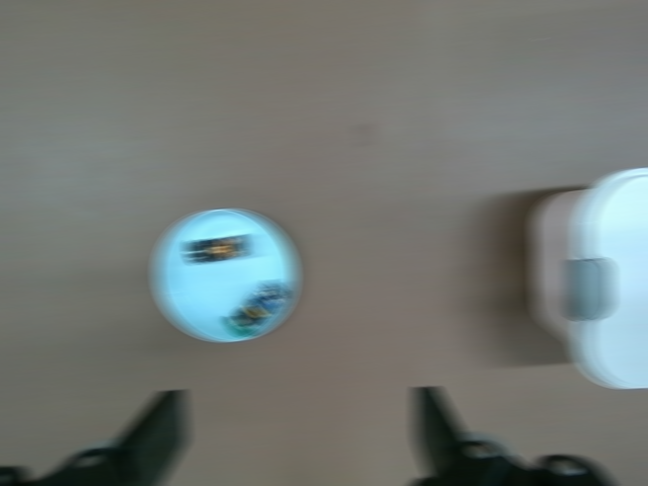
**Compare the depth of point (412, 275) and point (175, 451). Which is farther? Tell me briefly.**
Looks like point (412, 275).

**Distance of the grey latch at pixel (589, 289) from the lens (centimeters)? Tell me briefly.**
Around 40.1 cm.

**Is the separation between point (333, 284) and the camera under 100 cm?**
Yes.

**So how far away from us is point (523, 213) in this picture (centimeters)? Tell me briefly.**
Depth: 54.7 cm.

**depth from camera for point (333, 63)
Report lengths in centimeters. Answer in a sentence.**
The camera is 52.1 cm from point (333, 63).

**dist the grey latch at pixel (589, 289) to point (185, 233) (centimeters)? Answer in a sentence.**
My estimate is 49.1 cm.

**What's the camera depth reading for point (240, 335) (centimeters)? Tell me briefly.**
54.7 cm or so.

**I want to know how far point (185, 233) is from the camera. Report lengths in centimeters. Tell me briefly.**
Roughly 54.3 cm from the viewpoint.

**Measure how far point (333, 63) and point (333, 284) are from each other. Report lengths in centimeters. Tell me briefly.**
About 30.0 cm.

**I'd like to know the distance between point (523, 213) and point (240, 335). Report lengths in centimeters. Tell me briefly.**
Close to 43.2 cm.

